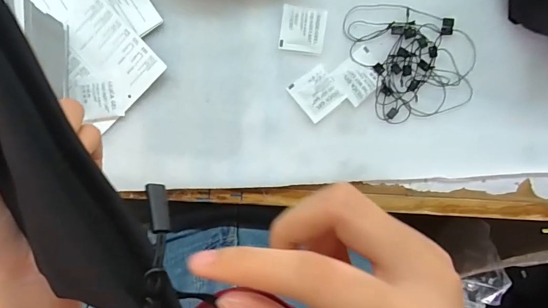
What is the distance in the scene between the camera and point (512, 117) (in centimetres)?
37.2

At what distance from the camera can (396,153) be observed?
14.20 inches

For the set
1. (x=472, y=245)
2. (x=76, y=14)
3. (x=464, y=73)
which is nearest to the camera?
(x=76, y=14)

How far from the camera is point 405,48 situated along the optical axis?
357mm

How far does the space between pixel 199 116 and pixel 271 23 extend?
0.11m

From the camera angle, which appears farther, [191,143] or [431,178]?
[431,178]

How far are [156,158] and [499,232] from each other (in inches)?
19.29

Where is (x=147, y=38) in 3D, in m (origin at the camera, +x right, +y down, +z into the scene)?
(-0.116, -0.104, 0.329)

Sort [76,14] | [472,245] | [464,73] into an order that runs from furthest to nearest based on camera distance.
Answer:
[472,245]
[464,73]
[76,14]

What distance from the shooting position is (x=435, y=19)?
363 mm

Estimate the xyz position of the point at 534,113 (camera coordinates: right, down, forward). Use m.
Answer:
(0.248, -0.038, 0.372)

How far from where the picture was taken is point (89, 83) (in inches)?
12.61

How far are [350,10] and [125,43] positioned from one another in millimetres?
208

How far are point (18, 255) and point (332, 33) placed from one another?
30.2 cm

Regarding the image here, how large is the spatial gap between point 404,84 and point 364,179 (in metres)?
0.10

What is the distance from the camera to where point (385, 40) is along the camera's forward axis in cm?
35.6

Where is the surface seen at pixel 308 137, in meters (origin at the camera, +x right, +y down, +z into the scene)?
(0.032, -0.015, 0.347)

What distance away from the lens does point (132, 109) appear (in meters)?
0.33

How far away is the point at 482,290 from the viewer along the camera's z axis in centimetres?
54.1

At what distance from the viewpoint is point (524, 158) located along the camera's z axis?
1.227 ft

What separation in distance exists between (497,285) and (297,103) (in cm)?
40.0

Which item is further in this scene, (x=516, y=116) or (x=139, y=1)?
(x=516, y=116)
